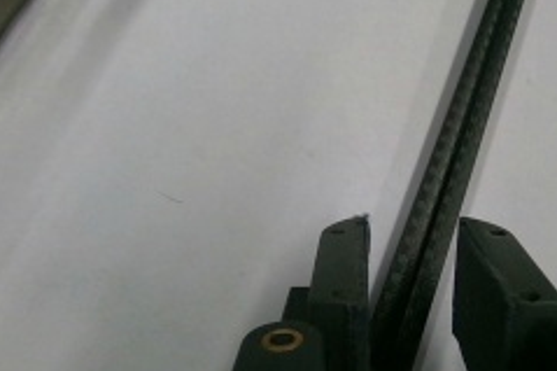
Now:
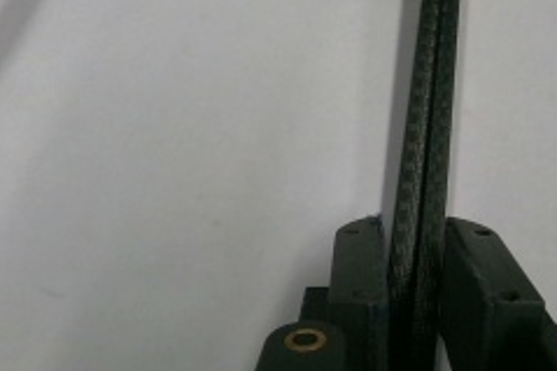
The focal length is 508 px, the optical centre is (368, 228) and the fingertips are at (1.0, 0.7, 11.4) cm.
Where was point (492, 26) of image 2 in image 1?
[555, 11]
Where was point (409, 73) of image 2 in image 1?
[465, 54]
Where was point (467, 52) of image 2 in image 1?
[527, 32]
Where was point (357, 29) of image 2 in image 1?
[438, 4]
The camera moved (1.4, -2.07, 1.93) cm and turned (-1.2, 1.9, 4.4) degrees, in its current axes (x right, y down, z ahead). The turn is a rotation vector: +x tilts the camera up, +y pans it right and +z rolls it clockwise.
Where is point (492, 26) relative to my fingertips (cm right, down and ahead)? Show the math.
In image 1: (555, 11)
Lens distortion: small
With the camera's turn undone = (555, 11) rotated by (1.2, -1.9, -4.4) degrees = (520, -12)
Parallax in y = -12 − 26 = -38 px
Pixels from centre = -12 − 228 = -240 px
Depth = (focal length × move down − pixels from centre × move ahead) ÷ parallax = (508 × (-2.07) − (-240) × 1.93) ÷ (-38) = (-1051.56 − (-463.2)) ÷ (-38) = -588.36 ÷ (-38) = 15.5 cm
Right of the camera = (x − centre x) × depth ÷ focal length = (492 − 368) × 15.5 ÷ 508 = 3.8 cm
Down from the camera = (y − centre y) × depth ÷ focal length = (26 − 228) × 15.5 ÷ 508 = -6.2 cm
From the fingertips = (right, down, depth) − fingertips = (3.8, -6.2, 15.5) − (1.0, 0.7, 11.4) = (2.8, -6.9, 4.1) cm
Is that point where the fingertips would close? no
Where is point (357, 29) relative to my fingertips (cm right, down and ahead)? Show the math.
In image 1: (438, 4)
Lens distortion: small
With the camera's turn undone = (438, 4) rotated by (1.2, -1.9, -4.4) degrees = (404, -12)
Parallax in x = 404 − 357 = 47 px
Pixels from centre = 404 − 368 = 36 px
Depth = (focal length × move right − pixels from centre × move ahead) ÷ parallax = (508 × 1.4 − 36 × 1.93) ÷ 47 = (711.2 − 69.48) ÷ 47 = 641.72 ÷ 47 = 13.7 cm
Right of the camera = (x − centre x) × depth ÷ focal length = (357 − 368) × 13.7 ÷ 508 = -0.3 cm
Down from the camera = (y − centre y) × depth ÷ focal length = (29 − 228) × 13.7 ÷ 508 = -5.4 cm
From the fingertips = (right, down, depth) − fingertips = (-0.3, -5.4, 13.7) − (1.0, 0.7, 11.4) = (-1.3, -6.1, 2.3) cm
Is that point where the fingertips would close? no
